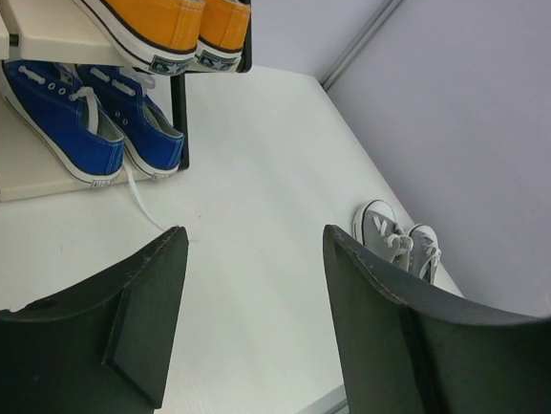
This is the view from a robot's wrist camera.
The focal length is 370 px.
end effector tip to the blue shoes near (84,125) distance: 0.376 metres.
